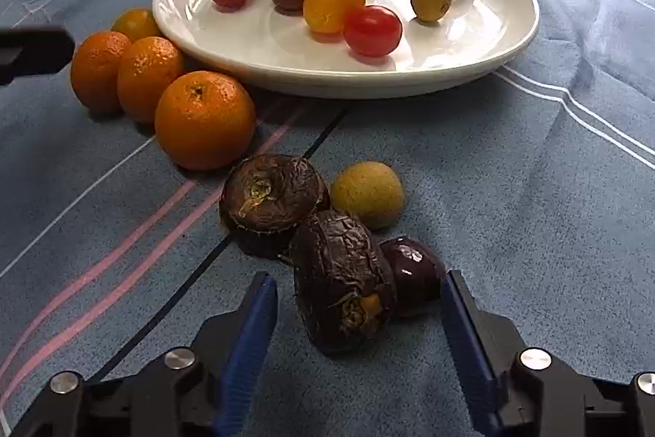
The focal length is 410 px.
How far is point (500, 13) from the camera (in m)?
0.257
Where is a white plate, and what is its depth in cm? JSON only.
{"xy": [268, 48], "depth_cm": 22.5}
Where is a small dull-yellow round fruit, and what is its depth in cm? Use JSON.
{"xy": [367, 191], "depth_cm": 14.8}
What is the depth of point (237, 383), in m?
0.076
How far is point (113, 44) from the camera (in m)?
0.175
